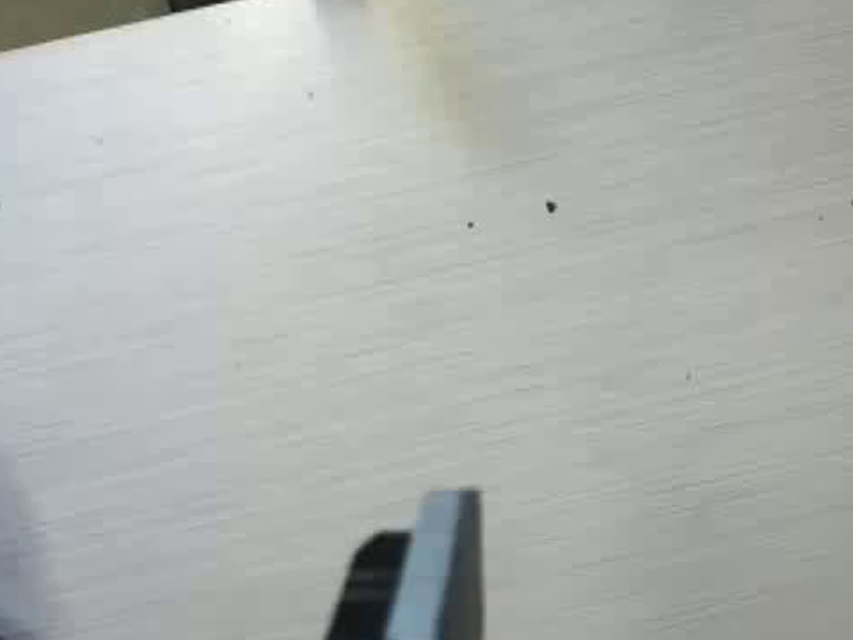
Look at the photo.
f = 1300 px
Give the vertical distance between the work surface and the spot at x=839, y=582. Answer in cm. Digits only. 0.0
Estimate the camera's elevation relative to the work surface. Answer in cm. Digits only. 50.8
